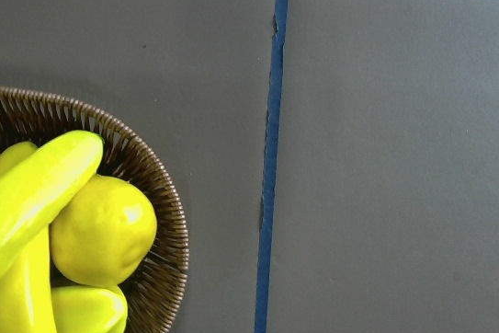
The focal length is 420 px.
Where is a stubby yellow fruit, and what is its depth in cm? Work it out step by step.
Position in the image: (101, 235)
Edge pixels: (67, 277), (139, 190)
Size in the image = √((139 - 67)² + (277 - 190)²) = 113 px
Actual size ≈ 7.6 cm
Depth = focal length · actual size / size in the image = 420 · 7.6 / 113 = 28.2 cm
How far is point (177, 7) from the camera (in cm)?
34.7
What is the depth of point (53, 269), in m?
0.299
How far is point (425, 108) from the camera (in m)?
0.346
